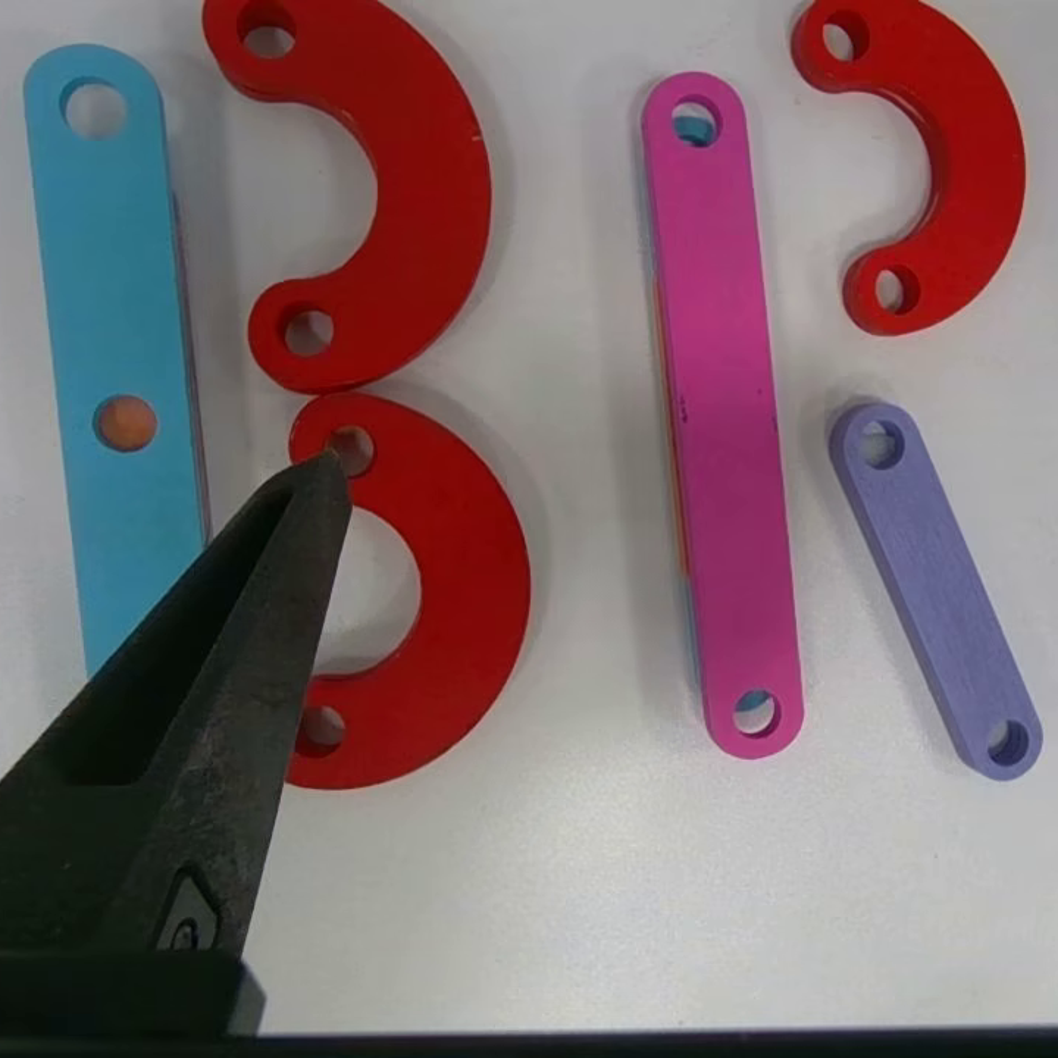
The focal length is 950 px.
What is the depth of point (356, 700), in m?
0.171
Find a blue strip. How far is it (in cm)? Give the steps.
Location: (113, 366)
Endpoints: (52, 362), (188, 348)
Size in the image = √((188 - 52)² + (362 - 348)²) = 137 px
True size ≈ 2.1 cm
Distance from the camera = focal length · true size / size in the image = 950 · 2.1 / 137 = 14.6 cm
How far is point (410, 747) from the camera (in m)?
0.174
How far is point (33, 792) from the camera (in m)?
0.069
